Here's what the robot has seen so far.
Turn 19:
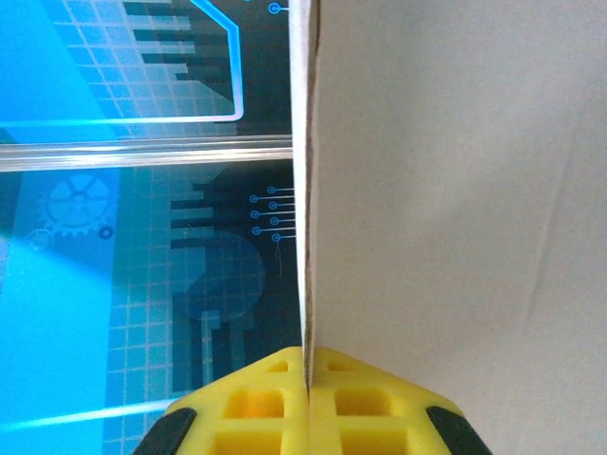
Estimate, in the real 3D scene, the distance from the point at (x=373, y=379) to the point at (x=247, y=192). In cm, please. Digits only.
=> 74.4
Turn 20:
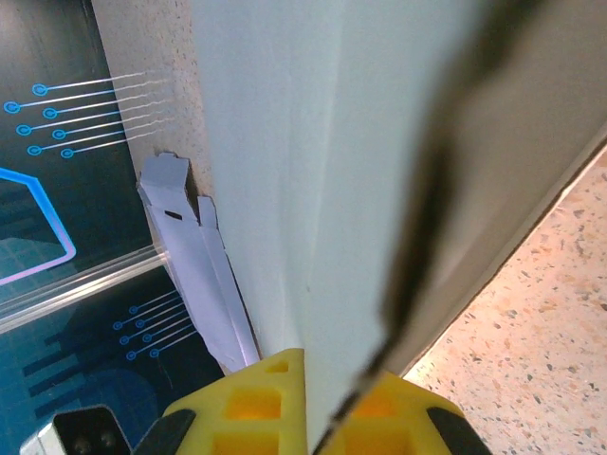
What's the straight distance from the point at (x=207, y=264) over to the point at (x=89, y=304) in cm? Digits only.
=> 54.5
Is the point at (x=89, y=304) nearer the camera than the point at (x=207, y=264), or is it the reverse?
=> point at (x=207, y=264)
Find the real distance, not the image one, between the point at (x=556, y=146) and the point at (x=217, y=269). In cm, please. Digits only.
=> 32.5
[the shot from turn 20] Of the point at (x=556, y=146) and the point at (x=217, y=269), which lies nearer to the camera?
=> point at (x=556, y=146)
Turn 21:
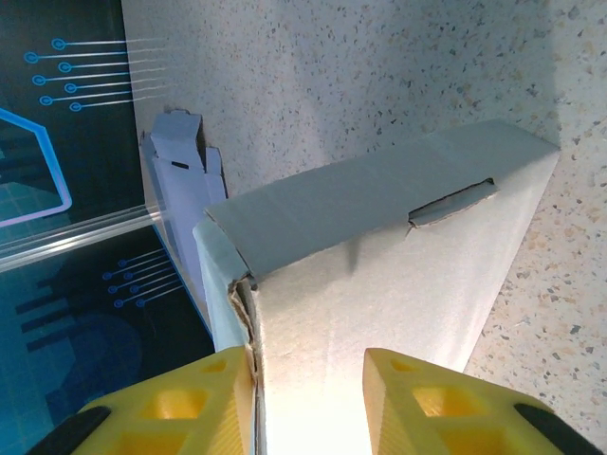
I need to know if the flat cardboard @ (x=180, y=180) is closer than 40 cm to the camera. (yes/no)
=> no
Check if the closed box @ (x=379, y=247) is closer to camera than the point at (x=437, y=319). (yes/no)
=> yes
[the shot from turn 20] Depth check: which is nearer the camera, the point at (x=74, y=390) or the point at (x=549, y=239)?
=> point at (x=549, y=239)
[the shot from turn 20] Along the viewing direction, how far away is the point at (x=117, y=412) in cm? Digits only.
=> 66.7
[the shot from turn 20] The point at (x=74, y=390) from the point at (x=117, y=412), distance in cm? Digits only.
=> 9.3
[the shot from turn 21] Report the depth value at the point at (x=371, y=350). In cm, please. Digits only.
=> 8.7
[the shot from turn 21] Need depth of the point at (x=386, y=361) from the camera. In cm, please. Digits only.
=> 8.1
